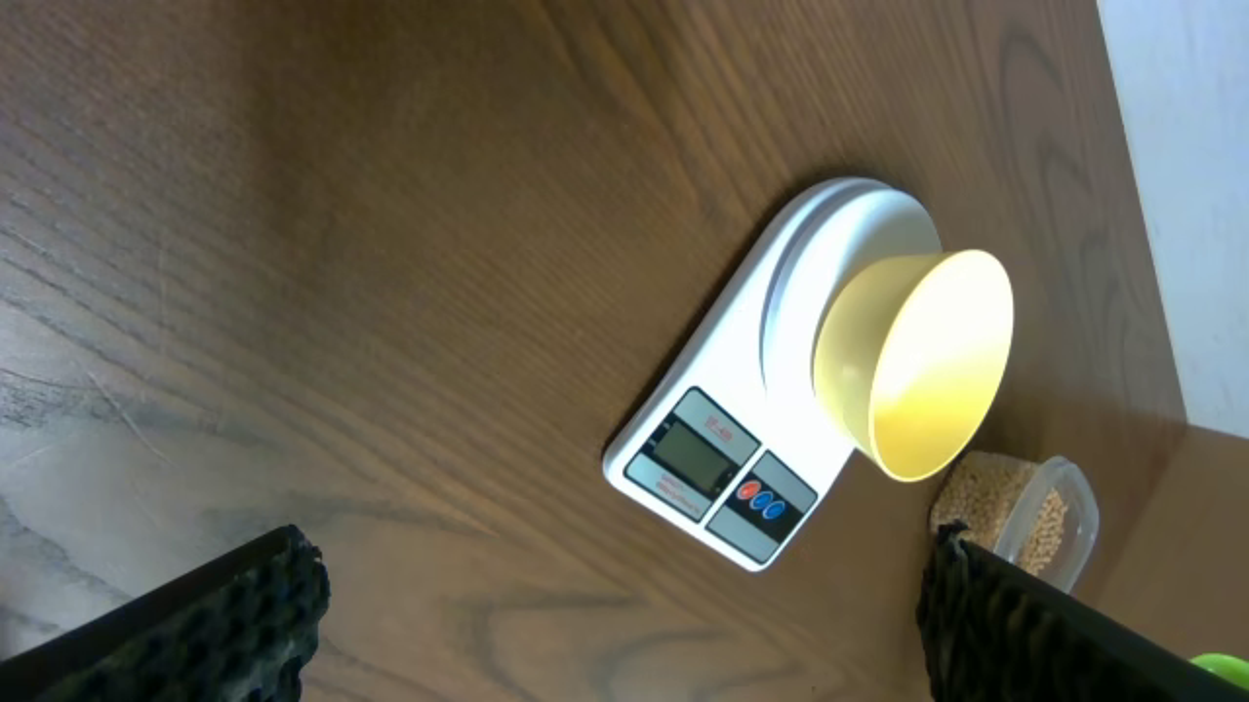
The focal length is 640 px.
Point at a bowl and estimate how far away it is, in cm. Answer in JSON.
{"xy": [922, 396], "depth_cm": 36.3}
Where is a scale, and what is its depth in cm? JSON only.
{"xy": [730, 451], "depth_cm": 33.3}
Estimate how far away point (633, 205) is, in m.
0.287
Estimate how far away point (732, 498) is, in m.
0.348
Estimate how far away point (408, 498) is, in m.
0.262
